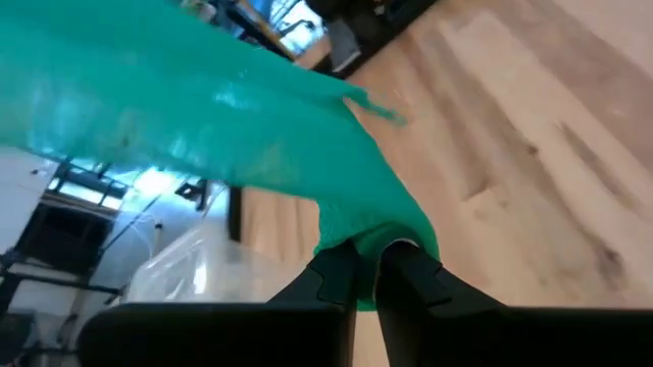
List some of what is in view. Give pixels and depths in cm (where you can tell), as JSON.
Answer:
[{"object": "bandage", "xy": [245, 133]}, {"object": "tub", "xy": [194, 267], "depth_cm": 34.1}]

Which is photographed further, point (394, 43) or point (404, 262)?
point (394, 43)

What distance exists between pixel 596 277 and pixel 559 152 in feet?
0.352

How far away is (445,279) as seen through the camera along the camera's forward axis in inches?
2.69

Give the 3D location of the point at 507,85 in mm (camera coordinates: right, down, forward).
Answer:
(187, -107, 343)

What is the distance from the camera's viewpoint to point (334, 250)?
0.085 meters

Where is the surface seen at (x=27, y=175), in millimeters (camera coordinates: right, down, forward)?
(-3426, -128, 3690)

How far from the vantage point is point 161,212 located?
3.620m

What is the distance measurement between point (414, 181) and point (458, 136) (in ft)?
0.227

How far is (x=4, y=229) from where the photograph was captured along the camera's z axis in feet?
10.959

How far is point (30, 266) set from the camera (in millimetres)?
2913

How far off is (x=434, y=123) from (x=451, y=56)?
0.317 ft

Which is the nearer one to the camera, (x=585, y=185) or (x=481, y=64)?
(x=585, y=185)

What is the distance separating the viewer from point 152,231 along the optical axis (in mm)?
3542

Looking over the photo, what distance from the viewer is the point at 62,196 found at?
3923 millimetres

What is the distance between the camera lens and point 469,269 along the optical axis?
299mm

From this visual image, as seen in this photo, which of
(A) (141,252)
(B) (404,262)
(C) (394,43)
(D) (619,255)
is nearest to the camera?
(B) (404,262)

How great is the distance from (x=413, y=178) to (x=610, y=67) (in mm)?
199
